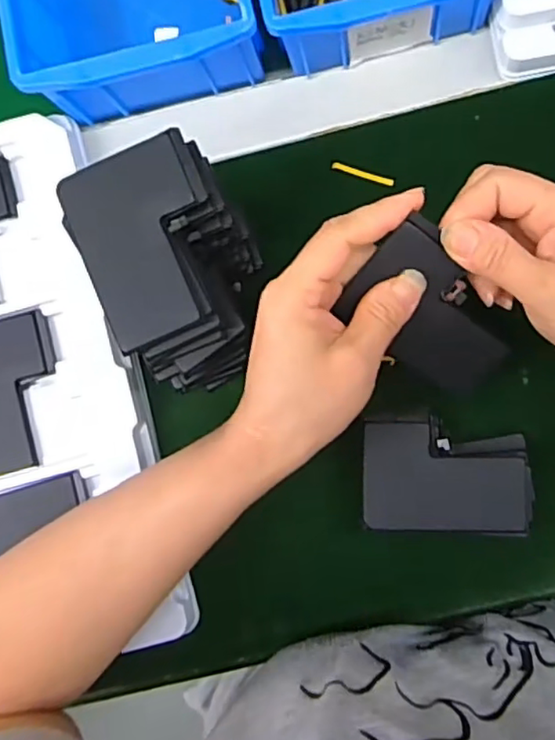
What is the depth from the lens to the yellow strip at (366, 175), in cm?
37.6
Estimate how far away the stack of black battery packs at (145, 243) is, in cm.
32.8
